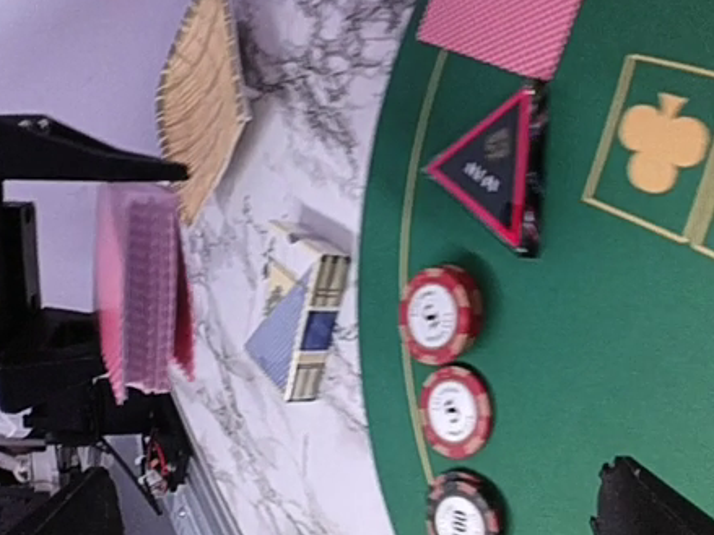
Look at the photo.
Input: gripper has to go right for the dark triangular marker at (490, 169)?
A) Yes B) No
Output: A
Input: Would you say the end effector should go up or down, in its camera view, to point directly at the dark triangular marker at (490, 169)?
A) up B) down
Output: A
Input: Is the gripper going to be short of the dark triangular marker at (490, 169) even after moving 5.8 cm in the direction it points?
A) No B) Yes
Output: B
